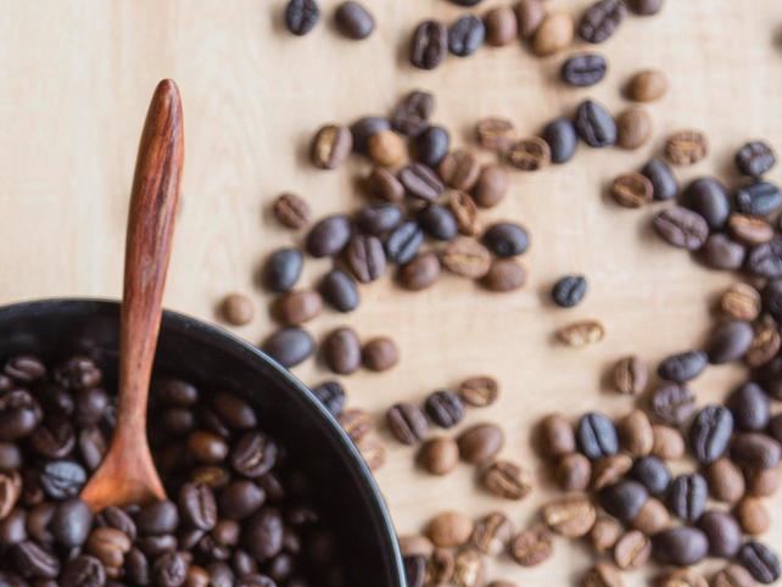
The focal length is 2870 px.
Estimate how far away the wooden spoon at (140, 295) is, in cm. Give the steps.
Opposite edges: (176, 84), (105, 509)
Real size across the line of sight ≈ 9.2 cm
Size in pixels = √((176 - 105)² + (509 - 84)²) = 431 px
Distance from the camera = focal length × real size / size in pixels = 2870 × 9.2 / 431 = 61.3 cm
